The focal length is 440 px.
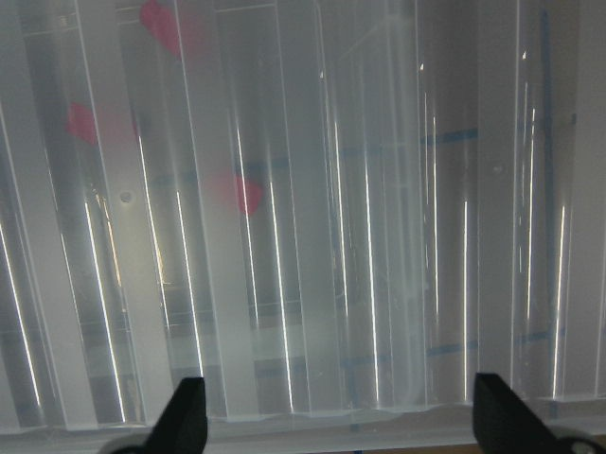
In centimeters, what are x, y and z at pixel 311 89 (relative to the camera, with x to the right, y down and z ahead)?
(0.2, -8.6, 27.9)

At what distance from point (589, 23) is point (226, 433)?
37.4 centimetres

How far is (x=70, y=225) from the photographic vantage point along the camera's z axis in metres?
0.299

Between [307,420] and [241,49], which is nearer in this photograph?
[241,49]

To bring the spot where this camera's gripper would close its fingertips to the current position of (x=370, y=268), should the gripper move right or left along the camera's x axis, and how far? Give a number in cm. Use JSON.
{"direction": "right", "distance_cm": 3.2}

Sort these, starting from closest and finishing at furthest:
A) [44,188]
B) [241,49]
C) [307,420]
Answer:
[241,49], [44,188], [307,420]

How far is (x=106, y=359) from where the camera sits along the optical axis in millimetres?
320

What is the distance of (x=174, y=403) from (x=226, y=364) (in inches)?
7.94

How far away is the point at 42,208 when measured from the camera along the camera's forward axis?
297 millimetres

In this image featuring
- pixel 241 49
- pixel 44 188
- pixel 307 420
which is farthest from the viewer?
pixel 307 420

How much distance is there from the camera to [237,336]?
0.315 meters

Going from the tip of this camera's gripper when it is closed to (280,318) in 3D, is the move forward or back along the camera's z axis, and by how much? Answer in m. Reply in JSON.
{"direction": "forward", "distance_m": 0.152}

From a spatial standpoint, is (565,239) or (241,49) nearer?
(241,49)

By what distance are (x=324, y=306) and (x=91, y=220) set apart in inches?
6.73

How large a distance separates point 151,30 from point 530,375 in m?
0.351

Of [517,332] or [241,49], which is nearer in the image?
[241,49]

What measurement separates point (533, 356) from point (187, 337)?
0.818 feet

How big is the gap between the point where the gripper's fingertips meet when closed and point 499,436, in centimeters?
5.6

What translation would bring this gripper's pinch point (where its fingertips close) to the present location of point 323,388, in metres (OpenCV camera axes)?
(0.000, 0.061, 0.164)

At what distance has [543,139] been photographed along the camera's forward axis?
0.929 ft

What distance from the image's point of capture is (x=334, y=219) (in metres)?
0.297

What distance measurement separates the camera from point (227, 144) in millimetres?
286

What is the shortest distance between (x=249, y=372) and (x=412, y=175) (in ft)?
0.599

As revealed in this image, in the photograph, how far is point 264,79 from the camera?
278 mm

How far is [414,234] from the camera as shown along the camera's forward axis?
29.8cm

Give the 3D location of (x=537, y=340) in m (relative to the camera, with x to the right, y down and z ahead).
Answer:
(0.163, 0.083, 0.312)

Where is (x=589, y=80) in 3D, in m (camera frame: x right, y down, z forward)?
(0.177, -0.091, 0.275)
